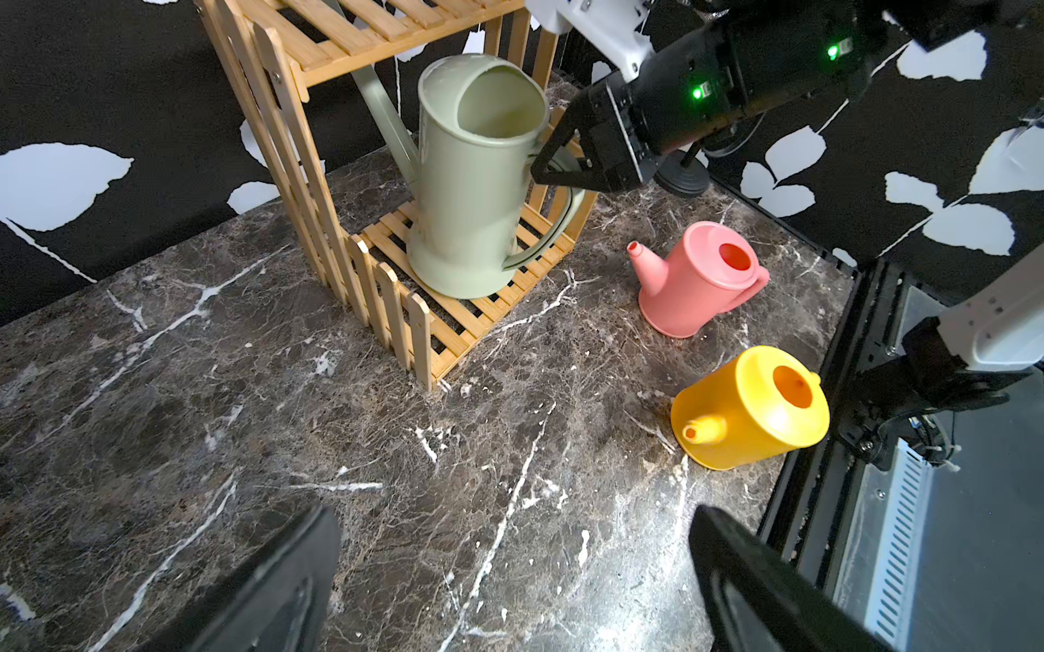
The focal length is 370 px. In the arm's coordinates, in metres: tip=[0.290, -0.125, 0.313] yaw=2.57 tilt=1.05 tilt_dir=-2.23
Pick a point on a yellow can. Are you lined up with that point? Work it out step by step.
Yellow can: pixel (751, 412)
Spot straight below the gripper: (468, 555)
Gap right in the picture ≈ 0.248 m
Gap up in the picture ≈ 0.102 m
Picture right, in the arm's axes = (cos(yaw), sin(yaw)) = (cos(2.57), sin(2.57)) = (-0.841, 0.541)
Picture up, in the arm's axes = (-sin(yaw), cos(yaw)) = (-0.541, -0.841)
Move = gap right × picture right + gap up × picture up = 0.248 × (-0.841, 0.541) + 0.102 × (-0.541, -0.841) = (-0.264, 0.048) m
Goal = tip + move = (0.290, -0.125) + (-0.264, 0.048) = (0.026, -0.077) m
Distance to move = √((-0.264)² + 0.048²) = 0.268 m
Lined up (within 0.02 m)? 0.268 ≥ 0.02, so no
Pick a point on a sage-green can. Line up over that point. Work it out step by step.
Sage-green can: pixel (474, 187)
Spot straight below the gripper: (468, 555)
Gap right in the picture ≈ -0.017 m
Gap up in the picture ≈ 0.260 m
Picture right, in the arm's axes = (cos(yaw), sin(yaw)) = (cos(2.57), sin(2.57)) = (-0.841, 0.541)
Picture up, in the arm's axes = (-sin(yaw), cos(yaw)) = (-0.541, -0.841)
Move = gap right × picture right + gap up × picture up = -0.017 × (-0.841, 0.541) + 0.260 × (-0.541, -0.841) = (-0.126, -0.228) m
Goal = tip + move = (0.290, -0.125) + (-0.126, -0.228) = (0.164, -0.353) m
Distance to move = √((-0.126)² + (-0.228)²) = 0.260 m
Already lined up (within 0.02 m)? 0.260 ≥ 0.02, so no
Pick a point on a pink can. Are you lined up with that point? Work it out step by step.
Pink can: pixel (701, 282)
Spot straight below the gripper: (468, 555)
Gap right in the picture ≈ 0.249 m
Gap up in the picture ≈ 0.249 m
Picture right, in the arm's axes = (cos(yaw), sin(yaw)) = (cos(2.57), sin(2.57)) = (-0.841, 0.541)
Picture up, in the arm's axes = (-sin(yaw), cos(yaw)) = (-0.541, -0.841)
Move = gap right × picture right + gap up × picture up = 0.249 × (-0.841, 0.541) + 0.249 × (-0.541, -0.841) = (-0.344, -0.075) m
Goal = tip + move = (0.290, -0.125) + (-0.344, -0.075) = (-0.054, -0.200) m
Distance to move = √((-0.344)² + (-0.075)²) = 0.352 m
Lined up (within 0.02 m)? 0.352 ≥ 0.02, so no
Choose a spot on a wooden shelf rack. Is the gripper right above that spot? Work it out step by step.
Wooden shelf rack: pixel (316, 56)
Spot straight below the gripper: (468, 555)
Gap right in the picture ≈ -0.116 m
Gap up in the picture ≈ 0.230 m
Picture right, in the arm's axes = (cos(yaw), sin(yaw)) = (cos(2.57), sin(2.57)) = (-0.841, 0.541)
Picture up, in the arm's axes = (-sin(yaw), cos(yaw)) = (-0.541, -0.841)
Move = gap right × picture right + gap up × picture up = -0.116 × (-0.841, 0.541) + 0.230 × (-0.541, -0.841) = (-0.027, -0.256) m
Goal = tip + move = (0.290, -0.125) + (-0.027, -0.256) = (0.263, -0.381) m
Distance to move = √((-0.027)² + (-0.256)²) = 0.257 m
Lined up (within 0.02 m)? 0.257 ≥ 0.02, so no
